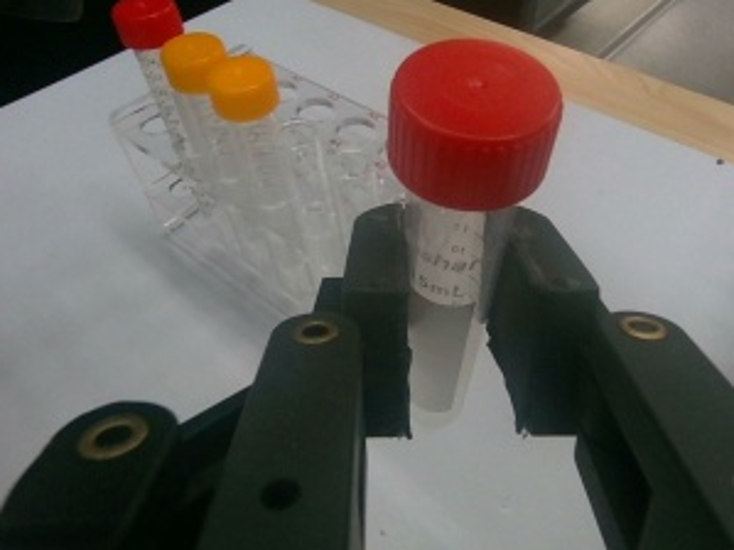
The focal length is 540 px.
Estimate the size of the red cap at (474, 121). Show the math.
Actual span ≈ 2.0 cm
Edge pixels: (470, 210), (479, 41)
Apparent span = √((479 - 470)² + (210 - 41)²) = 169 px
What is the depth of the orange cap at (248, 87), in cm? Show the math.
Actual span ≈ 1.9 cm
Edge pixels: (211, 96), (273, 81)
Apparent span = √((273 - 211)² + (96 - 81)²) = 64 px
Depth = focal length × actual span / apparent span = 540 × 1.9 / 64 = 16.0 cm
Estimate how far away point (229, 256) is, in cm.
26.8
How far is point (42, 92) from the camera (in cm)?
37.0
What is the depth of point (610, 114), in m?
0.39
